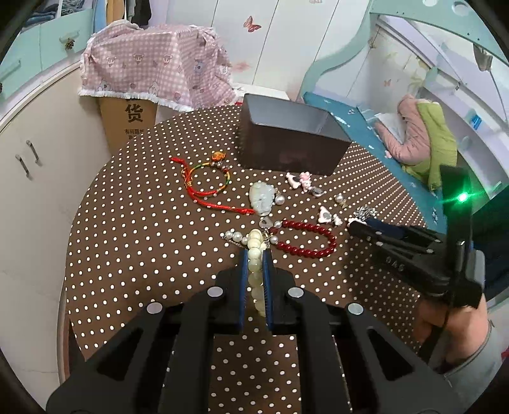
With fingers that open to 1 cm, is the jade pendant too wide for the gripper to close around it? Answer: yes
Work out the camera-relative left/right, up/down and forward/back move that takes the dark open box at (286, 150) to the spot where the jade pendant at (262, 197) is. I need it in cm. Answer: left: 3.0 cm / down: 6.0 cm / back: 1.4 cm
